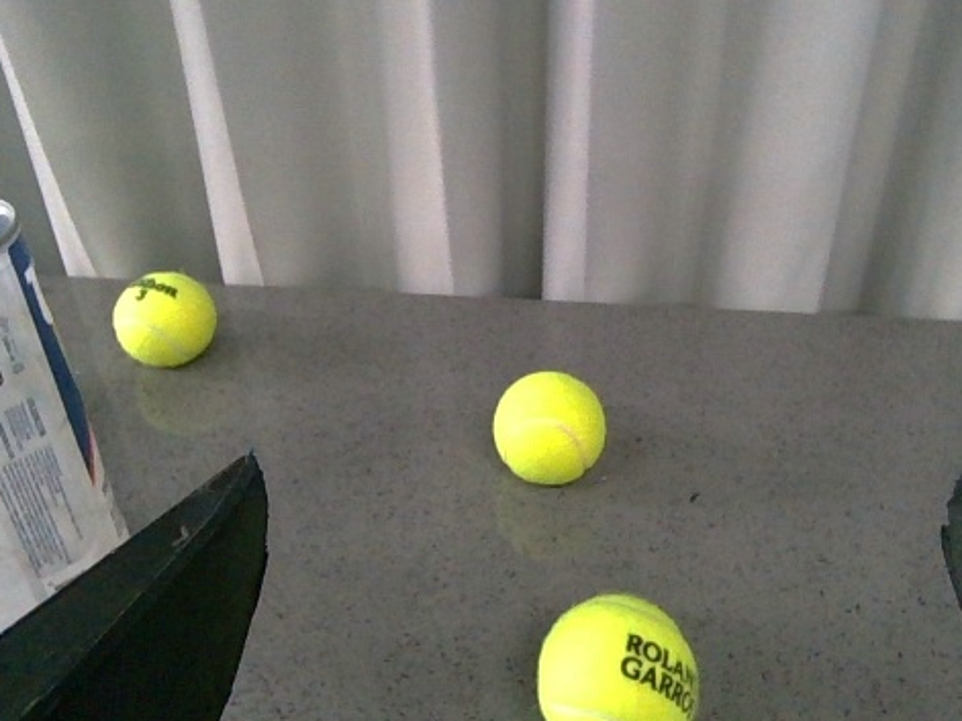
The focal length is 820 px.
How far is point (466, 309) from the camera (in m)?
0.691
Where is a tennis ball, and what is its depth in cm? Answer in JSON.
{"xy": [617, 668], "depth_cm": 32.0}
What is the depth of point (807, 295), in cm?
68.9
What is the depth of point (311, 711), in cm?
36.7
